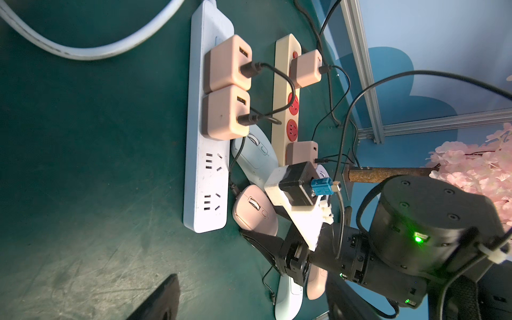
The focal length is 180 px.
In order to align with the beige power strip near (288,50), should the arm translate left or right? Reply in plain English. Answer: The beige power strip near (288,50) lies to the gripper's right.
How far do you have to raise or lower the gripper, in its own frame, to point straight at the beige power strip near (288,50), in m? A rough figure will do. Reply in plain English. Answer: The up/down offset of the beige power strip near (288,50) from the tool axis, in gripper coordinates, is 0.13 m up.
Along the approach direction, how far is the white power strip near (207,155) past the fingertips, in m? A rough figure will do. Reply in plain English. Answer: The along-axis distance from the fingertips to the white power strip near (207,155) works out to 0.12 m.
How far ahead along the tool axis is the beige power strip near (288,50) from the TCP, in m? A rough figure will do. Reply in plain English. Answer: The approach depth from the fingertips to the beige power strip near (288,50) is about 0.30 m.
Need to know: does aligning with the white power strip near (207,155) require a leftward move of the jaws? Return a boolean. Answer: True
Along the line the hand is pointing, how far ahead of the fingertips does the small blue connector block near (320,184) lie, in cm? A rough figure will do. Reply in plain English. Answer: Measured along the approach axis, the fingertips are short of the small blue connector block near (320,184) by 8 cm.
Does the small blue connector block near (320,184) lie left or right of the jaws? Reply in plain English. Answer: The small blue connector block near (320,184) is positioned to the gripper's right.
